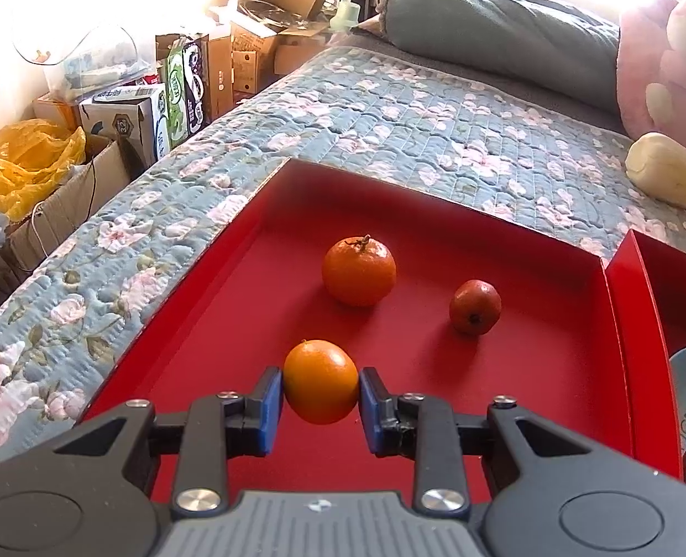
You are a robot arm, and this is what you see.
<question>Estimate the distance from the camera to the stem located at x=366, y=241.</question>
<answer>roughly 22.1 cm</answer>
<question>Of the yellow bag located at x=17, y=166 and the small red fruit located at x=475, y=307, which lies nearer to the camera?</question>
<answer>the small red fruit</answer>
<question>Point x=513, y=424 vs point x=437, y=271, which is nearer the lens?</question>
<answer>point x=513, y=424</answer>
